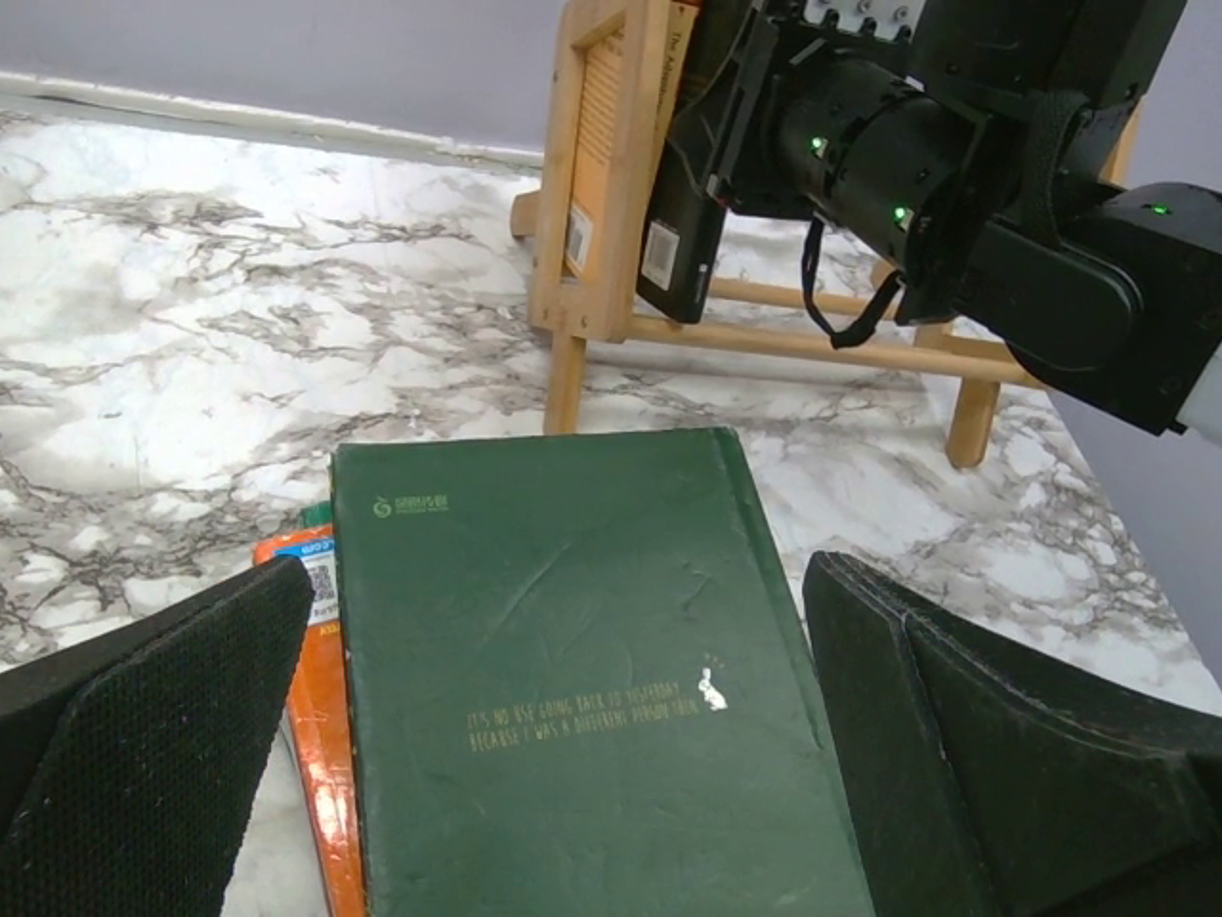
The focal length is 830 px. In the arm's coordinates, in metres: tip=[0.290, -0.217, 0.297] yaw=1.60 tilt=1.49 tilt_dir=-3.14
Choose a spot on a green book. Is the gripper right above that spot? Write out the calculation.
Green book: at (596, 759)
Where the gripper would land: (432, 745)
Gap right in the image: about 0.048 m
Gap up in the image: about 0.000 m
Image right, in the arm's axes = (cos(yaw), sin(yaw)) = (cos(1.60), sin(1.60)) = (-0.029, 1.000)
Image up, in the arm's axes = (-sin(yaw), cos(yaw)) = (-1.000, -0.029)
Move = gap right * image right + gap up * image up = 0.048 * (-0.029, 1.000) + 0.000 * (-1.000, -0.029) = (-0.001, 0.048) m
Goal = tip + move = (0.290, -0.217) + (-0.001, 0.048) = (0.289, -0.169) m
Length of the move = sqrt((-0.001)^2 + 0.048^2) = 0.048 m
Lined up (within 0.02 m)? 0.048 >= 0.02, so no
